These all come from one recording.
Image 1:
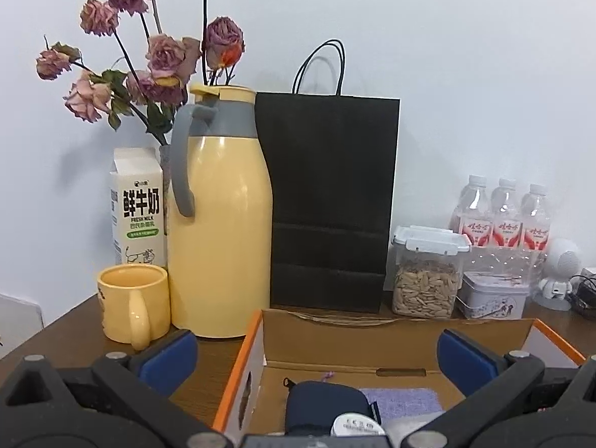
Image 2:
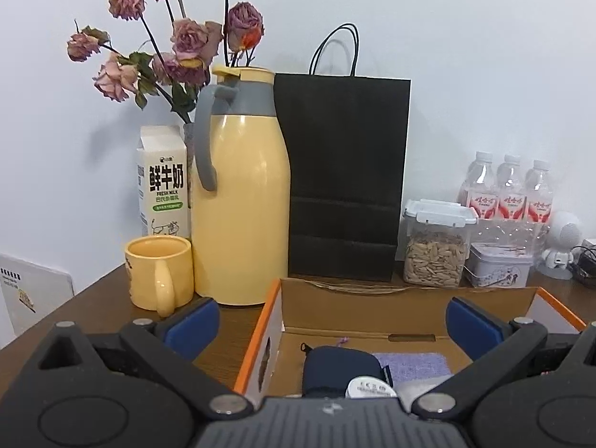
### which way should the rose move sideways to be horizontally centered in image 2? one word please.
right

